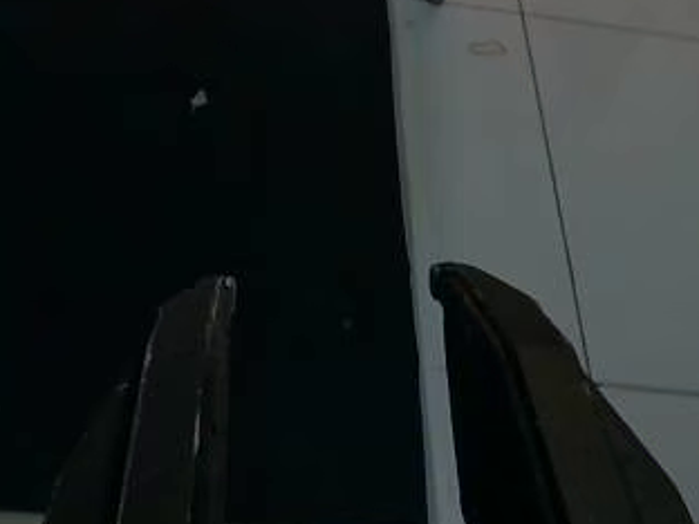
Nearer to camera: the spot at (632, 379), or the spot at (144, 386)? -> The spot at (144, 386)
What's the range from the camera to the spot at (171, 113)? -> 99.5 cm
What is the Euclidean distance between the spot at (541, 415) and the spot at (413, 401)? -> 79.9 cm
Pick the farther one: the spot at (541, 415) or the spot at (373, 66). -> The spot at (373, 66)
Can you tell how far the spot at (413, 401) is from the camera? -> 87.2 cm
Could you work out the distance between the spot at (144, 386) and the spot at (171, 113)? -> 94.4 cm
